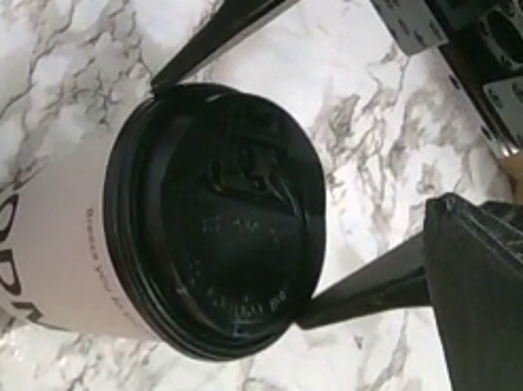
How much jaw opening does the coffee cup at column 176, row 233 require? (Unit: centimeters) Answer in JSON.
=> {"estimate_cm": 11.2}
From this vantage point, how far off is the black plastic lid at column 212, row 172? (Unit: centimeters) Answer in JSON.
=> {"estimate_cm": 26.3}
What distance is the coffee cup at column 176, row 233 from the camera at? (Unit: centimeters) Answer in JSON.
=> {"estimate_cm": 24.6}
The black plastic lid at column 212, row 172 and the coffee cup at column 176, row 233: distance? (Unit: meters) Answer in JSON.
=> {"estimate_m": 0.026}
